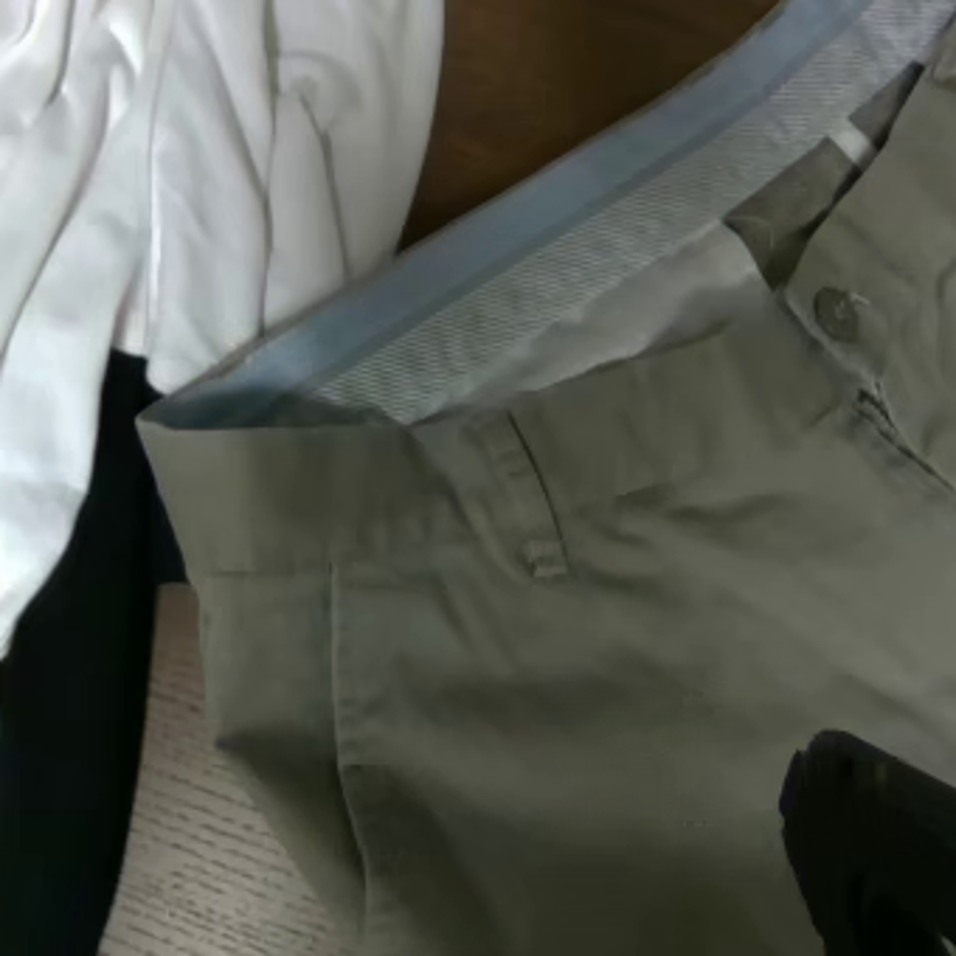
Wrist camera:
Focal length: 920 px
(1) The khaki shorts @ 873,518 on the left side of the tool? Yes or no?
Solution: no
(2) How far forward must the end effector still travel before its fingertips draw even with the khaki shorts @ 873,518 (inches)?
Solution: 6 inches
